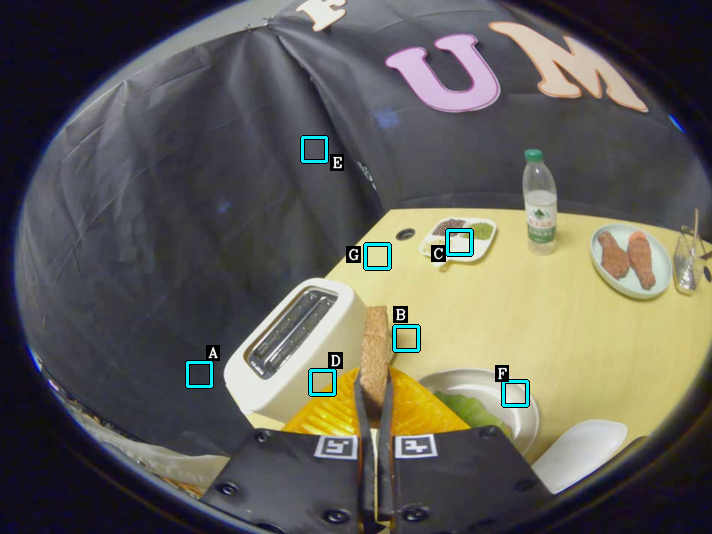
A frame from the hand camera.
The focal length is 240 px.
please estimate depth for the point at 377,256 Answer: 62.8 cm
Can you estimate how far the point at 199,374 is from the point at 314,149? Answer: 100.0 cm
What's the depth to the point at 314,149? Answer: 73.4 cm
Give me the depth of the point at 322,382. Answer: 25.0 cm
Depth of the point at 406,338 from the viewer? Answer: 39.1 cm
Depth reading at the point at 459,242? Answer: 49.3 cm
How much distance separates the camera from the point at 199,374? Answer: 66.6 cm
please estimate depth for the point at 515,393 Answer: 21.4 cm
